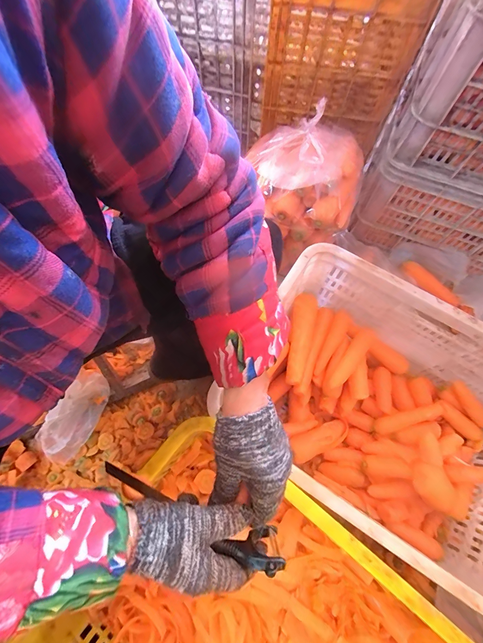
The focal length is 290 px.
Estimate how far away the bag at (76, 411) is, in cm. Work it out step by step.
Opposite edges: (104, 377), (44, 456)
Actual size ~ 21.1 cm
Size in the image = sqrt((104 - 44)**2 + (456 - 377)**2) = 99 px
Distance = focal length * actual size / size in the image = 290 * 21.1 / 99 = 61.8 cm
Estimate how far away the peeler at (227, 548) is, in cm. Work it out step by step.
Opposite edges: (105, 469), (275, 536)
Actual size ~ 18.0 cm
Size in the image = sqrt((275 - 105)**2 + (536 - 469)**2) = 183 px
Distance = focal length * actual size / size in the image = 290 * 18.0 / 183 = 28.5 cm
